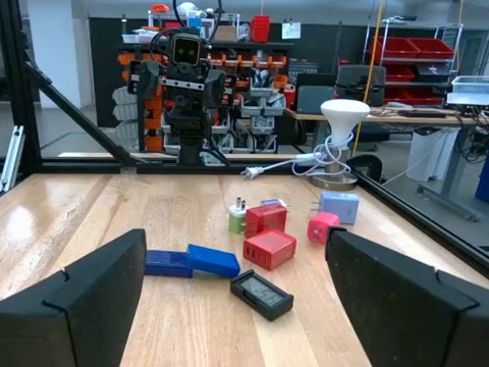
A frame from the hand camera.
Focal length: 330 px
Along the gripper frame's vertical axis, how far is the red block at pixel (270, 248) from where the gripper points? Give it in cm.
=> The gripper's vertical error to the red block at pixel (270, 248), expressed in its own frame, is 16.0 centimetres down.
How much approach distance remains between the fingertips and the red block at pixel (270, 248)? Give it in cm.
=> The red block at pixel (270, 248) is 26.1 centimetres ahead.
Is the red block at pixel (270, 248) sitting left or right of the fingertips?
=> Confirmed: right.
